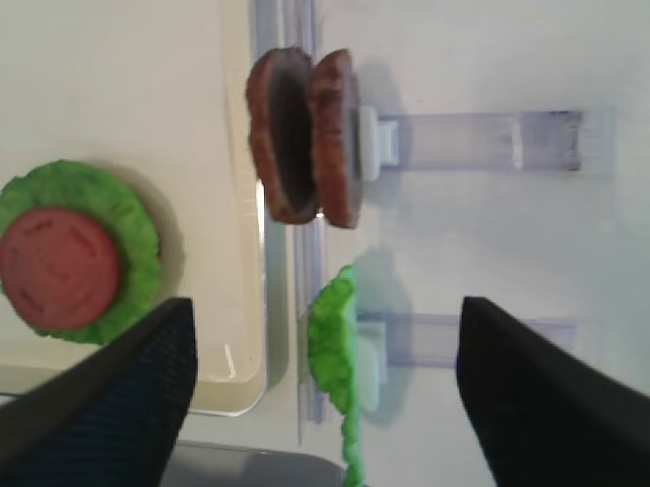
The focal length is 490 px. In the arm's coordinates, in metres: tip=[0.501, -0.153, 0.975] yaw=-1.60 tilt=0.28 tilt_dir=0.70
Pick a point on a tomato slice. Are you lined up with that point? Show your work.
Tomato slice: at (59, 259)
Spot straight below the gripper: (382, 218)
Gap right in the picture ≈ -0.196 m
Gap up in the picture ≈ -0.029 m
Picture right, in the arm's axes = (cos(yaw), sin(yaw)) = (cos(-1.60), sin(-1.60)) = (-0.029, -1.000)
Picture up, in the arm's axes = (-sin(yaw), cos(yaw)) = (1.000, -0.029)
Move = gap right · picture right + gap up · picture up = -0.196 · (-0.029, -1.000) + (-0.029) · (1.000, -0.029) = (-0.023, 0.197) m
Target = tip + move = (0.501, -0.153) + (-0.023, 0.197) = (0.478, 0.044) m
Length of the move = √((-0.023)² + 0.197²) = 0.198 m
Lined up (within 0.02 m)? 0.198 ≥ 0.02, so no
